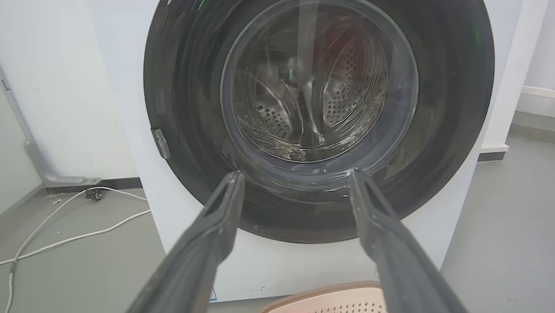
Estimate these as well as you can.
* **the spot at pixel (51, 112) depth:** 42 inches
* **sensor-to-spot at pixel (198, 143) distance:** 17 inches
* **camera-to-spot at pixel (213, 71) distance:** 16 inches
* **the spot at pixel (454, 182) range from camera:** 19 inches
